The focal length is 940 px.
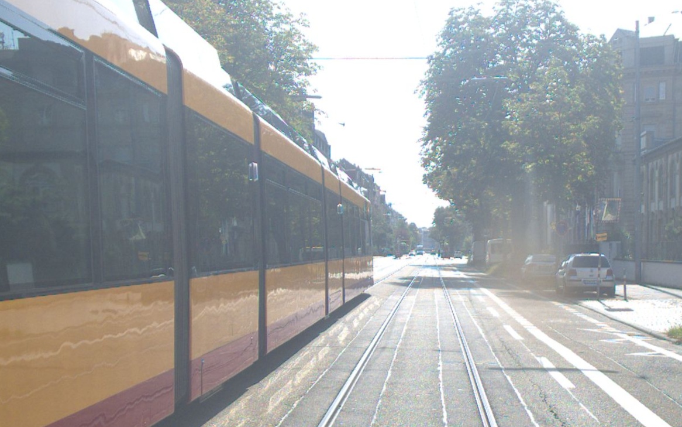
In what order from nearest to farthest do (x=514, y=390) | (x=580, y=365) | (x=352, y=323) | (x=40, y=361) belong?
(x=40, y=361)
(x=514, y=390)
(x=580, y=365)
(x=352, y=323)

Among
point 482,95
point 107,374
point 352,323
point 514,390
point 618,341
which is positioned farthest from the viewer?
point 482,95

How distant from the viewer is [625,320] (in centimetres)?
2187

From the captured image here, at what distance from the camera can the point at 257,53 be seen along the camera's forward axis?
43.6 m

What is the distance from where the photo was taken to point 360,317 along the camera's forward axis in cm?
2063

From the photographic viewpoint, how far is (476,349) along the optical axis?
1403cm

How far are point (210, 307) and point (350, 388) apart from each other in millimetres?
2331

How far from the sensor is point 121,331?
582cm

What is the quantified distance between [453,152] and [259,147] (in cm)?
5161

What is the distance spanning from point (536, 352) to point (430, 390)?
14.4 feet

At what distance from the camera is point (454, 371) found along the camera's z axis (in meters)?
11.7

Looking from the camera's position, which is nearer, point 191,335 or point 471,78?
point 191,335

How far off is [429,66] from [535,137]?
57.5 ft

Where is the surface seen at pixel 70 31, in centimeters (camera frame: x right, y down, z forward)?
(-145, -93, 527)

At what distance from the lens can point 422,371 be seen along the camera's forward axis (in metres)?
11.6

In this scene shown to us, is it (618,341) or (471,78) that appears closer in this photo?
(618,341)

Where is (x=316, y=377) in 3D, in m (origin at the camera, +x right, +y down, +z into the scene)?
(-0.28, 1.82, 10.99)

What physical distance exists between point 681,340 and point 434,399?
30.0ft

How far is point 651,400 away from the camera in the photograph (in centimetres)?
960

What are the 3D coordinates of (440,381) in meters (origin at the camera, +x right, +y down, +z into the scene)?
(1.13, 1.83, 10.72)

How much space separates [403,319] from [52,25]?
15478 mm

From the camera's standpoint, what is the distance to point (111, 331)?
569 centimetres

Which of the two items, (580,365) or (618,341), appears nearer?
(580,365)
